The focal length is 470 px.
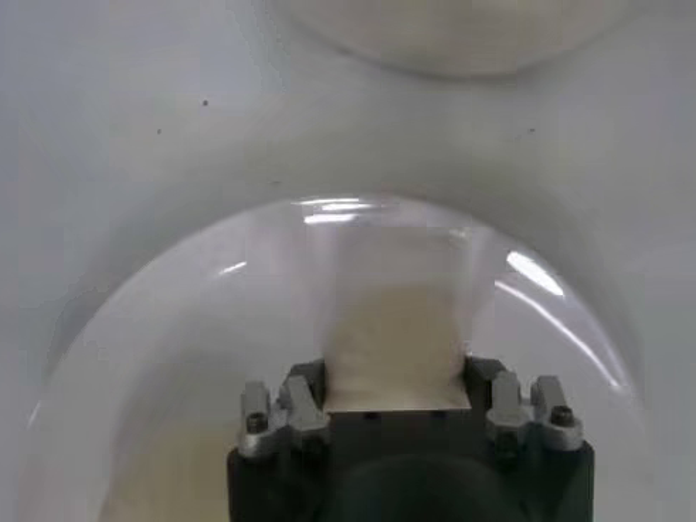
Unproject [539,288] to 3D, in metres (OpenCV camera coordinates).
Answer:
(0.101, 0.015, 0.237)

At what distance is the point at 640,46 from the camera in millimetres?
271

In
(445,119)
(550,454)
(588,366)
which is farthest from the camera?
(445,119)

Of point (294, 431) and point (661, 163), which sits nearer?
point (294, 431)

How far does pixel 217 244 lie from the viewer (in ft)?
0.77

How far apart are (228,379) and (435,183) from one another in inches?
6.09

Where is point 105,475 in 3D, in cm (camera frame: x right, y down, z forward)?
(-11.8, 10.5, 23.7)

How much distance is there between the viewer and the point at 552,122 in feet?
0.88

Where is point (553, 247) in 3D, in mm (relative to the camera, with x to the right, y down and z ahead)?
(119, -8, 259)

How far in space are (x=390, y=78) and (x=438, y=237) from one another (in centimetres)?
10.3

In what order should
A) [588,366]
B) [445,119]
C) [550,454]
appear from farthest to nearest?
[445,119] > [588,366] > [550,454]

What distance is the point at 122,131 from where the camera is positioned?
268mm

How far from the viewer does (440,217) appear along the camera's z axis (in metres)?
0.23

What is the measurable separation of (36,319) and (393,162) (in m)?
0.21

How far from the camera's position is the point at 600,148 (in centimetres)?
26.5

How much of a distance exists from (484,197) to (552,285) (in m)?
0.06

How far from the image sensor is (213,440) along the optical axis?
0.24m

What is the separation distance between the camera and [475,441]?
0.15m

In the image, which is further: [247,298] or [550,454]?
[247,298]

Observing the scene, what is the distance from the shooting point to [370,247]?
23.5 centimetres

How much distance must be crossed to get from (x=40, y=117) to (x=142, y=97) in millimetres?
55

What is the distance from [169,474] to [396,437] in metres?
0.15

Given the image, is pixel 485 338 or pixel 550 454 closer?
pixel 550 454
